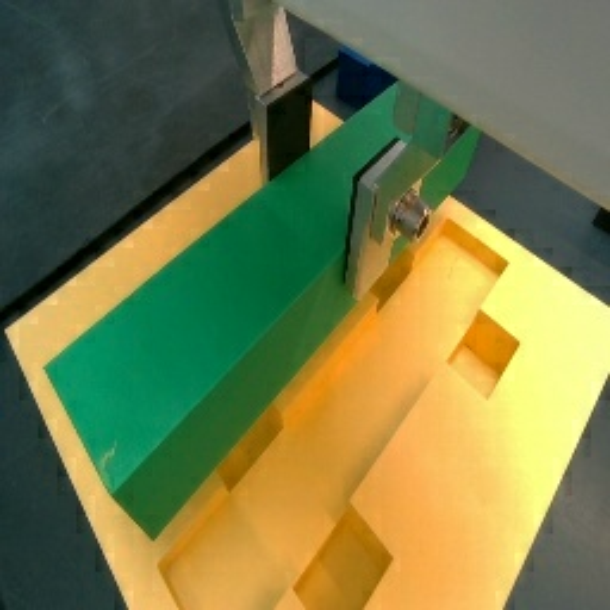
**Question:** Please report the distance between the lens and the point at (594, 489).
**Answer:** 0.201 metres

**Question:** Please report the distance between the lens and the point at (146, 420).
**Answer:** 0.096 metres

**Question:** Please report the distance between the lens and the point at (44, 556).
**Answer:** 0.193 metres

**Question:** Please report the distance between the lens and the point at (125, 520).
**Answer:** 0.151 metres

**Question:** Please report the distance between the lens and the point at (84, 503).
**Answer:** 0.154 metres

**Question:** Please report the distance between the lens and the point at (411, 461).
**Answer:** 0.158 metres

